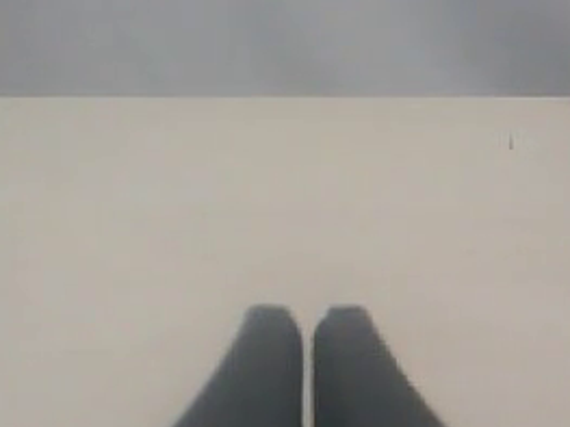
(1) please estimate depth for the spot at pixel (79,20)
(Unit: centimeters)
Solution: 76.5
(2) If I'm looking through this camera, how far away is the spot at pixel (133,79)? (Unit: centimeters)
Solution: 78.5
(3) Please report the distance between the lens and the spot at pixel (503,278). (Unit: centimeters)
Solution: 50.7
